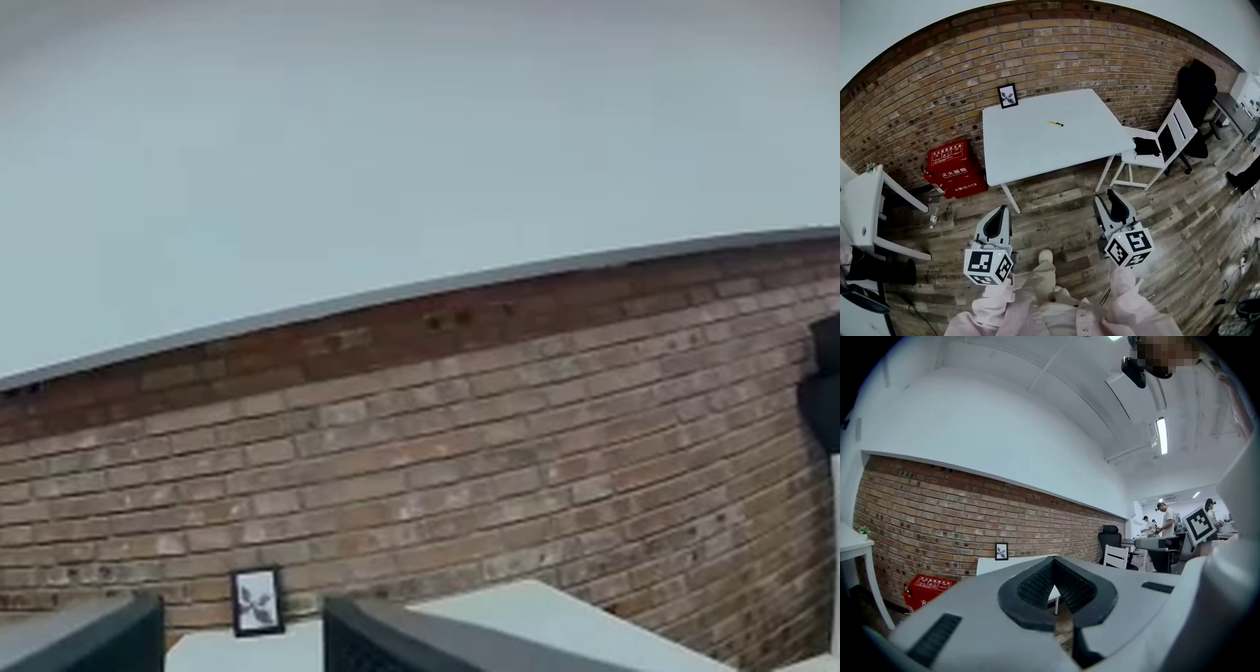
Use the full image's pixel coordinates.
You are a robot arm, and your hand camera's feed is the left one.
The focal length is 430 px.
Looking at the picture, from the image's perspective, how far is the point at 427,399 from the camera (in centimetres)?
102.6

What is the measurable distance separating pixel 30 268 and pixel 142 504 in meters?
0.696

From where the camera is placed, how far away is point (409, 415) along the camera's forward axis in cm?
100.7

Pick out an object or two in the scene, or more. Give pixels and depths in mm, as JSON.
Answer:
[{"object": "distant table", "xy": [584, 615], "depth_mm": 683}]

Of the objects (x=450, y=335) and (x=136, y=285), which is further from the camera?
(x=450, y=335)

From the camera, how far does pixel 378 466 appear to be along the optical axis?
953 millimetres

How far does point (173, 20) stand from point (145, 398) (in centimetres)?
129.6

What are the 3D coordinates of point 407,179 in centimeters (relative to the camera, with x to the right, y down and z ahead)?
(-1.8, -37.3, 105.6)

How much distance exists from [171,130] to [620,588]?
1614 millimetres

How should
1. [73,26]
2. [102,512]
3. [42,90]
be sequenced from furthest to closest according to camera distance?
1. [73,26]
2. [42,90]
3. [102,512]

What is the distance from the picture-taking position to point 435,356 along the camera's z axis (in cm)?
106.6

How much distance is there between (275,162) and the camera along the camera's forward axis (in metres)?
1.017

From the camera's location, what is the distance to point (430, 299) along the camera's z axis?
111.2 centimetres

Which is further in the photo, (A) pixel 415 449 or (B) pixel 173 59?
(B) pixel 173 59

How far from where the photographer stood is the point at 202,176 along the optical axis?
97.2 centimetres

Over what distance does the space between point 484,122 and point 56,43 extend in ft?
4.992

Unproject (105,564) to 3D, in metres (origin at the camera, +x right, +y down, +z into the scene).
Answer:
(-0.704, 0.545, 0.738)

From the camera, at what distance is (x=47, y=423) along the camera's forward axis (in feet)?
2.679
